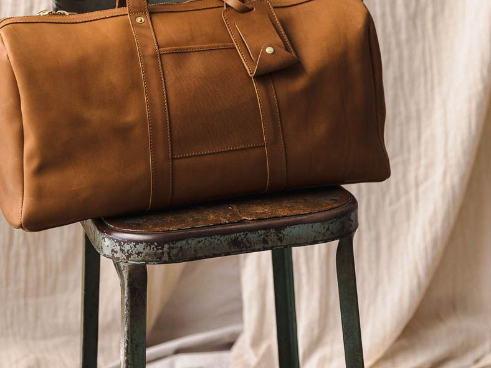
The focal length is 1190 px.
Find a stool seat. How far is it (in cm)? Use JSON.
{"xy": [225, 227], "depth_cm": 143.2}
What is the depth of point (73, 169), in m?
1.421
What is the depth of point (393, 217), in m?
2.332
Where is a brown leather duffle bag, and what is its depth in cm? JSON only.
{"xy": [181, 95], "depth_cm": 147.4}
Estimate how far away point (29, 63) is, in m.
1.410
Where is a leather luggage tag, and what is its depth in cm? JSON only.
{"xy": [260, 38], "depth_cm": 151.4}
